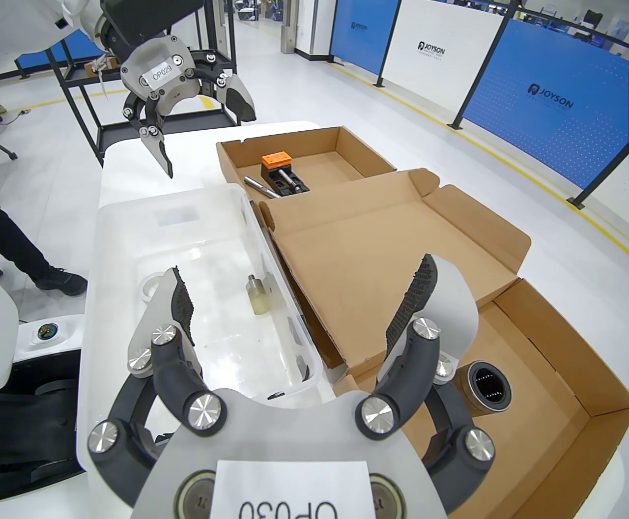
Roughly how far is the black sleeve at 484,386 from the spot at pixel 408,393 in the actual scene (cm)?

26.6 cm

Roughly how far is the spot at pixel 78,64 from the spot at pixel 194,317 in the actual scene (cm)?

170.4 cm

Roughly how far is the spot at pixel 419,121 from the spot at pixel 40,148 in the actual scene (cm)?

362.7 cm

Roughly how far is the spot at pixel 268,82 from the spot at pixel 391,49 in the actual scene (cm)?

171.0 cm

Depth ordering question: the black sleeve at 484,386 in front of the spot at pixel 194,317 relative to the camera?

Yep

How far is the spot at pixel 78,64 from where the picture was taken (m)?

1.156 m

